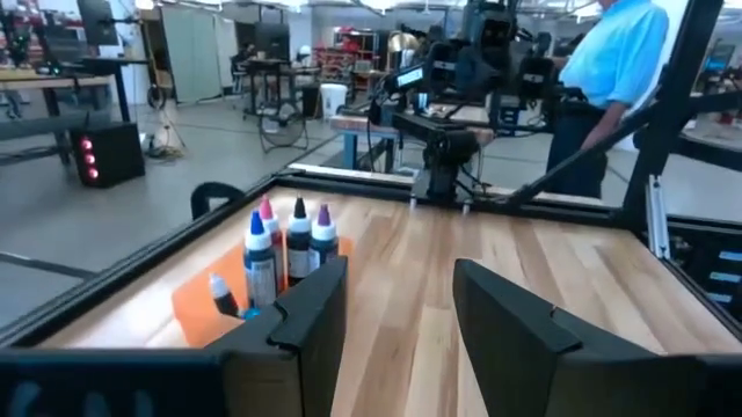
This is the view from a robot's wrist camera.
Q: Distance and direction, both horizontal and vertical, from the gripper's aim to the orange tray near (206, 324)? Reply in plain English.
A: Move 0.160 m to the left and 0.154 m down to align with the orange tray.
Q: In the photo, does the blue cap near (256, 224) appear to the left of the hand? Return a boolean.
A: True
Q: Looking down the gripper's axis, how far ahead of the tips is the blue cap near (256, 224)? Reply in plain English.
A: 0.275 m along the approach axis.
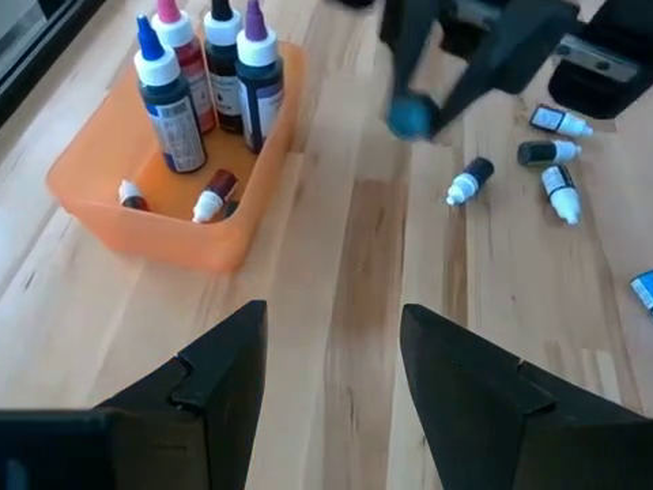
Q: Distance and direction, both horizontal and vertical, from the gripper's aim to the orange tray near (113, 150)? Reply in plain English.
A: Move 0.153 m to the left and 0.012 m up to align with the orange tray.
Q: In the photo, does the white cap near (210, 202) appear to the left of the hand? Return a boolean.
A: True
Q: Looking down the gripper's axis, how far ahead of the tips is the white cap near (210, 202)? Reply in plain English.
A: 0.217 m along the approach axis.
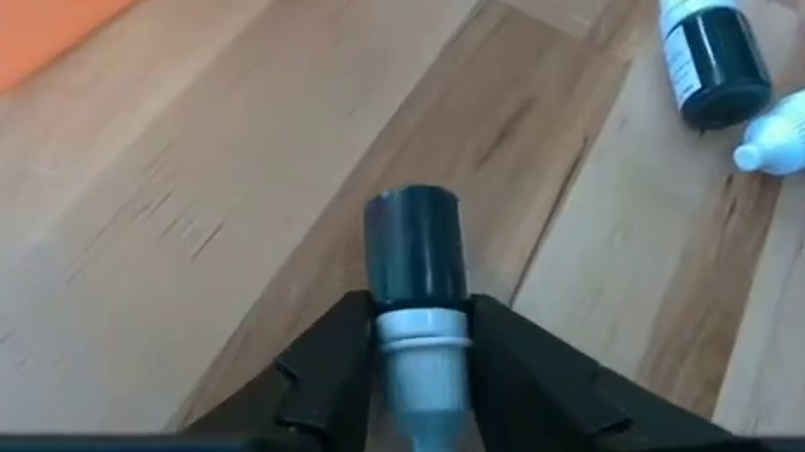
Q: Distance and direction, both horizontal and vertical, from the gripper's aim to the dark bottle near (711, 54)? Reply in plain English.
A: Move 0.069 m to the right and 0.048 m up to align with the dark bottle near (711, 54).
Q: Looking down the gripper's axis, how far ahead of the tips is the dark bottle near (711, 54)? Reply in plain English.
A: 0.040 m along the approach axis.
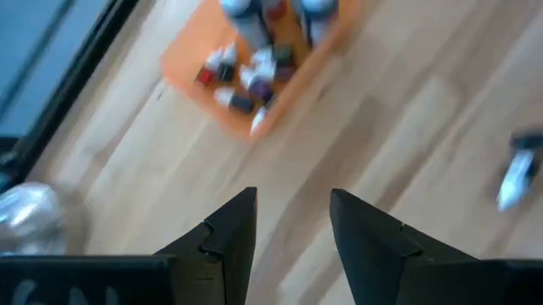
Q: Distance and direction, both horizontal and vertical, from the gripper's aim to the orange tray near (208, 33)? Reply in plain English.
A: Move 0.084 m to the left and 0.079 m up to align with the orange tray.
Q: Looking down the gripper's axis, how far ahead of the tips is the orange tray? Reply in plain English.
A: 0.240 m along the approach axis.
